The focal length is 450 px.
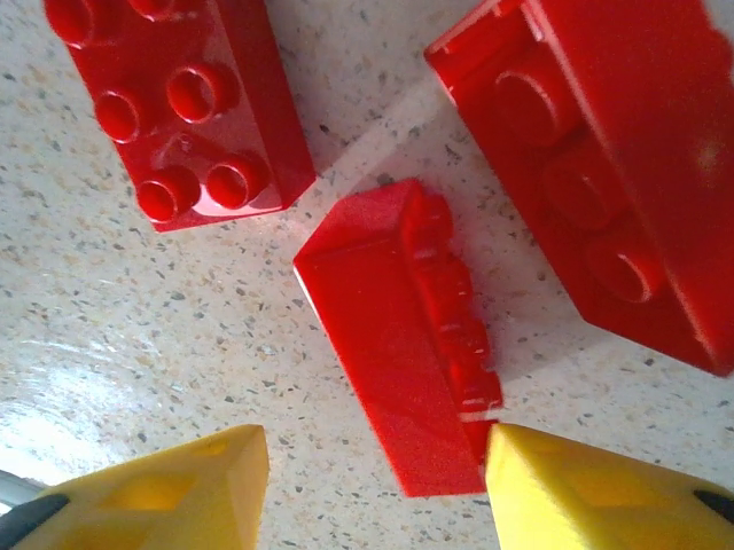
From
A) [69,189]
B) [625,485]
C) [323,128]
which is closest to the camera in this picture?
[625,485]

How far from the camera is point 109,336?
0.143 meters

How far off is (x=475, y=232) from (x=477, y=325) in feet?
0.073

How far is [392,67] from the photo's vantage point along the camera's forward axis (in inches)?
3.45

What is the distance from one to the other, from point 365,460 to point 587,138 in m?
0.121

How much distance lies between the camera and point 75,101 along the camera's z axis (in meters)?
0.105

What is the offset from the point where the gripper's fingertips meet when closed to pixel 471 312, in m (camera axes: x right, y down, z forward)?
(0.024, -0.027, 0.017)

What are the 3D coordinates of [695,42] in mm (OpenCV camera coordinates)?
(39, -28, 53)

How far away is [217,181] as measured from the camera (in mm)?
83

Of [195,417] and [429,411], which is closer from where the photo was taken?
[429,411]

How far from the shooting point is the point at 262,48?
0.274 feet

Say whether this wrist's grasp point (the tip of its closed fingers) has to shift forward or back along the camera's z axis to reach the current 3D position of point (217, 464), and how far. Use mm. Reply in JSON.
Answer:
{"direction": "back", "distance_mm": 21}

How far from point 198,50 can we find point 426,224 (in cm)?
4.9

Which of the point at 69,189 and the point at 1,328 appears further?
the point at 1,328

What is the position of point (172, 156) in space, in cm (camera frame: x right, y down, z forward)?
(-3.7, -2.3, 8.4)

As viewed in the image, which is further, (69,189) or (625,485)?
(69,189)

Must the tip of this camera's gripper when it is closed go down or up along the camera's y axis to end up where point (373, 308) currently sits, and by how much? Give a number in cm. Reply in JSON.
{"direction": "up", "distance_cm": 3.0}

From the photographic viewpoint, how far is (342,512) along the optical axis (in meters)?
0.164

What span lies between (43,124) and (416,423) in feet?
0.375

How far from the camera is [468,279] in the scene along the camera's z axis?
102 mm

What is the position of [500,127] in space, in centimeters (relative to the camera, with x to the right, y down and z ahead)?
(2.2, -2.6, 7.5)

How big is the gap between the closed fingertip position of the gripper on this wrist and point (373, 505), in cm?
8.0

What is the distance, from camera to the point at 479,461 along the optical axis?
0.094m

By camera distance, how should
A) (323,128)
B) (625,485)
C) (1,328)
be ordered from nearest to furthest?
(625,485) → (323,128) → (1,328)

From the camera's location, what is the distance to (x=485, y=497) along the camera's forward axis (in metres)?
0.144

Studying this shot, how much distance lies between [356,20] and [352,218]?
0.038 meters

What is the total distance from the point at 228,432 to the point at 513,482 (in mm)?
52
